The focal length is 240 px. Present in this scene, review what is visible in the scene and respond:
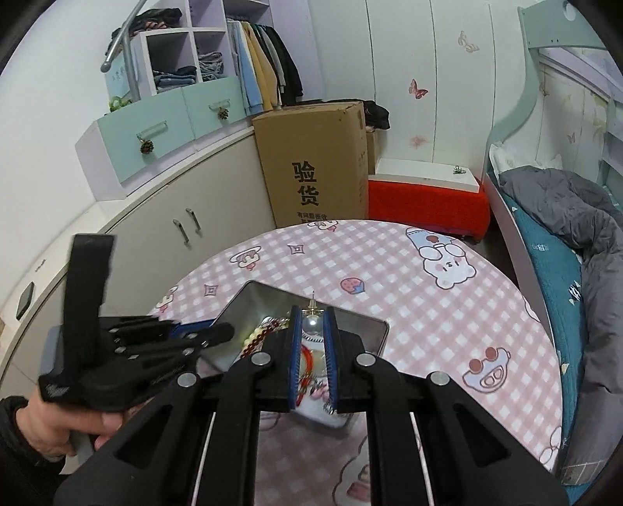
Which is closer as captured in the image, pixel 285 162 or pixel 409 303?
pixel 409 303

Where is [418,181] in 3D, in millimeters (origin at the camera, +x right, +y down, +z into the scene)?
(614, -413, 1232)

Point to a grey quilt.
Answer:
(576, 218)

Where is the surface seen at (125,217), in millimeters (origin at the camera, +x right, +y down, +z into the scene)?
(-527, -104, 533)

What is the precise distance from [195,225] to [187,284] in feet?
1.74

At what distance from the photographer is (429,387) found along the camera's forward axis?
0.204ft

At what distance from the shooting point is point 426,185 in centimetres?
121.8

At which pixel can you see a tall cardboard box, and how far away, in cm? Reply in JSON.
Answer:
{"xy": [315, 164], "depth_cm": 97.2}

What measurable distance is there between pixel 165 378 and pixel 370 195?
1.37 metres

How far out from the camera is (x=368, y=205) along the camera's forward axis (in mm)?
1383

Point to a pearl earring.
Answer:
(312, 323)

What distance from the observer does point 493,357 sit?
0.18 meters

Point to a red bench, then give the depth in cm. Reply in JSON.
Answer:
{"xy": [428, 202], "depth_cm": 123.1}

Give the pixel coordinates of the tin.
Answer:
(362, 331)

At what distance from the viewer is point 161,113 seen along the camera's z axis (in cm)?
62.7

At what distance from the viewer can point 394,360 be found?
214 mm

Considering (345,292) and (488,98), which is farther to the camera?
(488,98)

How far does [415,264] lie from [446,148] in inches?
55.68

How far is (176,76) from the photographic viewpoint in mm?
621

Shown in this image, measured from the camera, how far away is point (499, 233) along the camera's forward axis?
50.89 inches

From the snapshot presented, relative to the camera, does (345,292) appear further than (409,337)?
Yes

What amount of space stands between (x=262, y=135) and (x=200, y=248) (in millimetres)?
550
